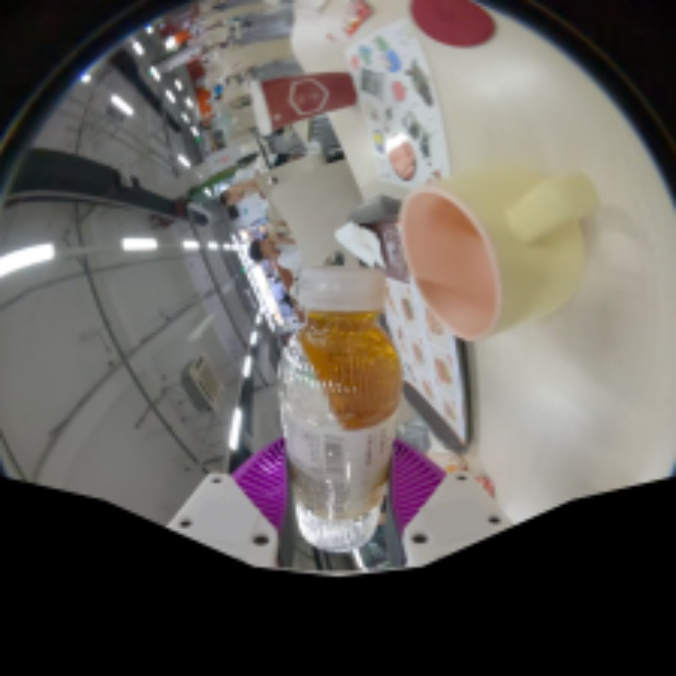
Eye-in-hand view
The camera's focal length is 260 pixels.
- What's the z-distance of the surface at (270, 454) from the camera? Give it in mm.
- The depth is 120 mm.
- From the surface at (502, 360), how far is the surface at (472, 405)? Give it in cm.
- Roughly 13.1 cm in a straight line.
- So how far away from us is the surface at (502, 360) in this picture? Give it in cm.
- 23.0 cm.
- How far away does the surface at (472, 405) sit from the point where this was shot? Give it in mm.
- Around 334 mm.
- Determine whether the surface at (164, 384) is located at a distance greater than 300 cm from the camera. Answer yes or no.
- Yes
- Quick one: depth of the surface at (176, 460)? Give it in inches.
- It's 134.0 in away.
